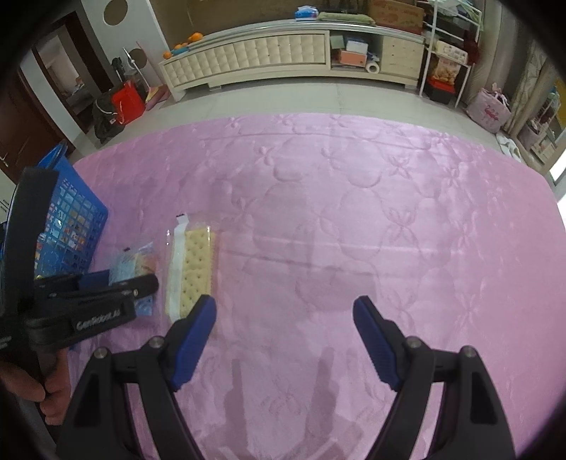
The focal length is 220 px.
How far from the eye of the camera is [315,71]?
960 mm

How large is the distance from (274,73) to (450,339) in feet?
4.602

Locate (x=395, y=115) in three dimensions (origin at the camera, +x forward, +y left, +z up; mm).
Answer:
(820, -540, 609)

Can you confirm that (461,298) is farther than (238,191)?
No

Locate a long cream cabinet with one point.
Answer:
[254, 53]

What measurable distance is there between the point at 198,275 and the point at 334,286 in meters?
0.101

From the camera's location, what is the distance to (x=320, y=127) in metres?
0.226

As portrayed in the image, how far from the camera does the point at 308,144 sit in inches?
8.47

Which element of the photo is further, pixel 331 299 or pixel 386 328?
pixel 331 299

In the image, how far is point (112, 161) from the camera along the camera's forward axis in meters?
0.281

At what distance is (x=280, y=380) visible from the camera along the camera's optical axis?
0.129 m

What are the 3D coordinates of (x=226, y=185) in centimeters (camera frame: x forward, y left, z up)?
(20.6, 5.7, 5.5)

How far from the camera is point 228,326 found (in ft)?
0.491

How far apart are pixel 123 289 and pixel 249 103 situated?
1.151m

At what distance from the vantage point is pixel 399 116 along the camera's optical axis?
81.5cm

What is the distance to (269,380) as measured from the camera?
12.9 centimetres

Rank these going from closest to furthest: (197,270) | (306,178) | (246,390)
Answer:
(246,390)
(197,270)
(306,178)

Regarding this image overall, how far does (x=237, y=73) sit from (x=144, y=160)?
1174 mm
